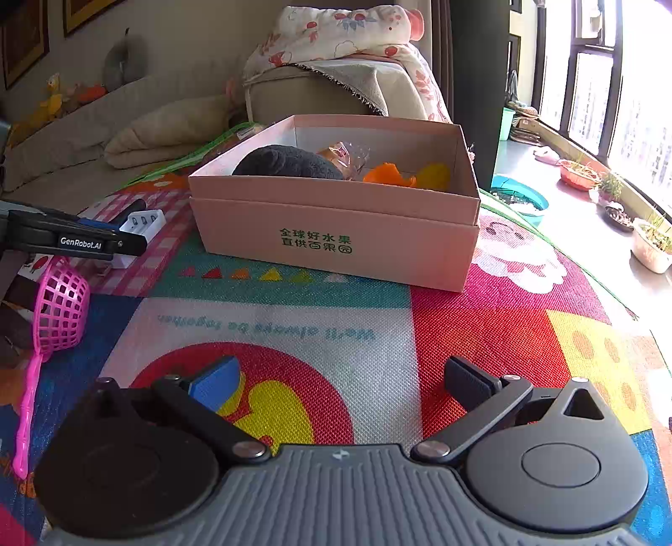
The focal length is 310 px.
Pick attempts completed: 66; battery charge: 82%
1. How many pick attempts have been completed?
66 pick attempts
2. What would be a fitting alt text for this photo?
A gripper faces an open pink box of assorted items on a colourful patterned mat.
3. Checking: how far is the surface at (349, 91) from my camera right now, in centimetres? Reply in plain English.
The depth is 35.2cm.
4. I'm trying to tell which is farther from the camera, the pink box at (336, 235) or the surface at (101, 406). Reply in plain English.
The pink box at (336, 235) is the farther one.
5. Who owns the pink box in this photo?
Can't tell from the photo
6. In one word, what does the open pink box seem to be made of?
Cardboard
